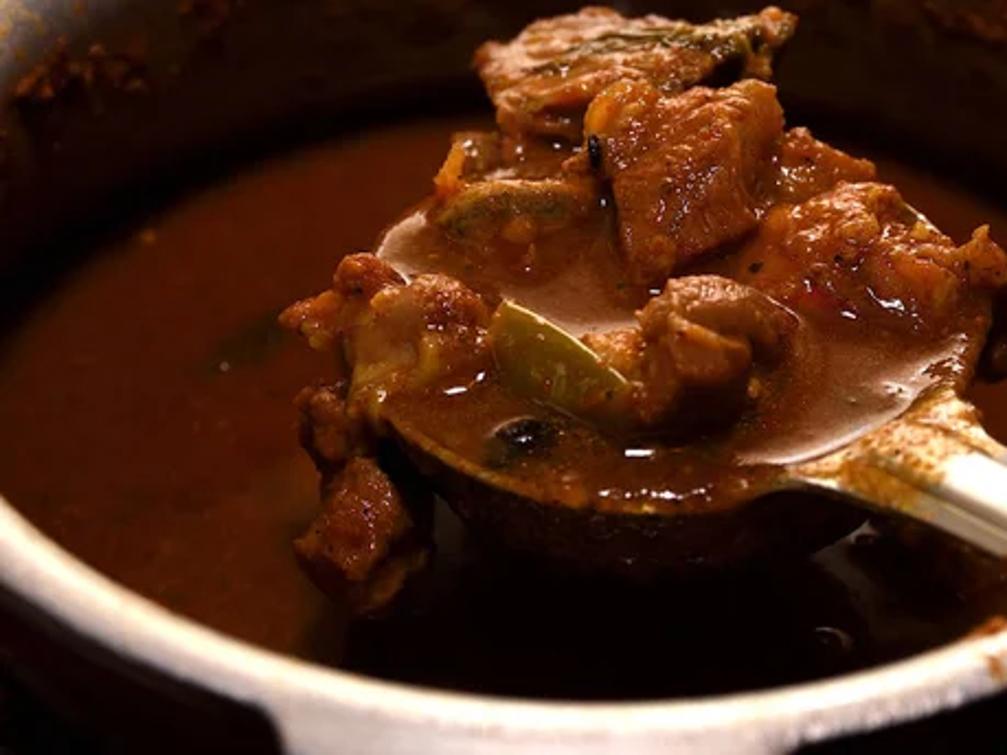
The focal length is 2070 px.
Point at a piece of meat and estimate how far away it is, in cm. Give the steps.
Pixel: (617, 55)
Opposite edges: (485, 84), (793, 31)
Size in pixels = sqrt((793 - 485)^2 + (84 - 31)^2) = 313 px
Real size ≈ 4.5 cm
Distance = focal length * real size / size in pixels = 2070 * 4.5 / 313 = 29.8 cm
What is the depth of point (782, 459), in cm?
25.0
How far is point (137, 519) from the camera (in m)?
0.284
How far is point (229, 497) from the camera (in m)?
0.288
